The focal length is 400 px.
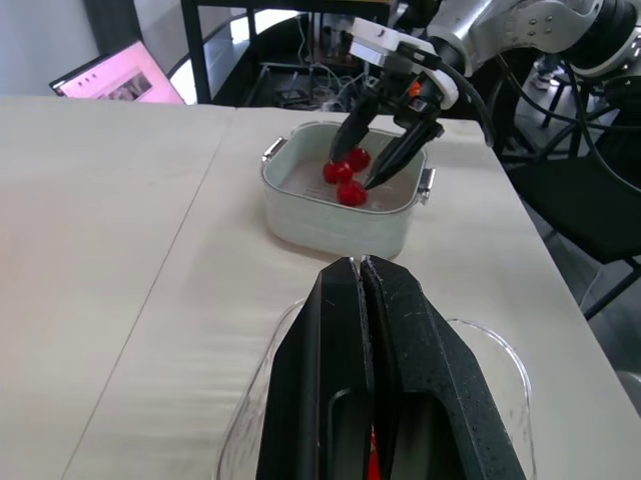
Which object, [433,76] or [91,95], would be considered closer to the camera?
[433,76]

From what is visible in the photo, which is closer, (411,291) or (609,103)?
(411,291)

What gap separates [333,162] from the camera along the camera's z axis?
1.310ft

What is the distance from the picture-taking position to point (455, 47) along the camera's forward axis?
1.056ft

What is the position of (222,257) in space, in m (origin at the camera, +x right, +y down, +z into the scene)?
(-0.098, 0.018, 0.385)

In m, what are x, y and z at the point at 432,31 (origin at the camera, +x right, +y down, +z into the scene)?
(0.091, -0.174, 0.329)

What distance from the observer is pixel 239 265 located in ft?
1.238

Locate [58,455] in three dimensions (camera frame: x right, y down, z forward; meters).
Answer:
(-0.168, 0.138, 0.247)

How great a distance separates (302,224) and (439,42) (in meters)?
0.191

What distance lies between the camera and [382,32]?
289mm

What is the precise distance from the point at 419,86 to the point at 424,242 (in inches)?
6.57

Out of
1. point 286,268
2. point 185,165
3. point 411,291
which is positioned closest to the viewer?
point 411,291

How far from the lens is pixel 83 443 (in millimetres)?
253

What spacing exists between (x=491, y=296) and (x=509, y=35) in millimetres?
225

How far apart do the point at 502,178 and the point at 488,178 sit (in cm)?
2.0

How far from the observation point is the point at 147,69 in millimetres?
968

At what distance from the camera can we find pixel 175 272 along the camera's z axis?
368 mm

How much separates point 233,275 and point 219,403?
12.4 centimetres

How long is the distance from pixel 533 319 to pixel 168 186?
0.412 meters

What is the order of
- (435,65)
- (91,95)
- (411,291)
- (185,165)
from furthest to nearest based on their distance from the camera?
(91,95), (185,165), (435,65), (411,291)

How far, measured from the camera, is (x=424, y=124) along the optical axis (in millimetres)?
312

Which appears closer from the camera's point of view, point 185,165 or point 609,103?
point 609,103

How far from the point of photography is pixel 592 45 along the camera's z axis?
1.051ft
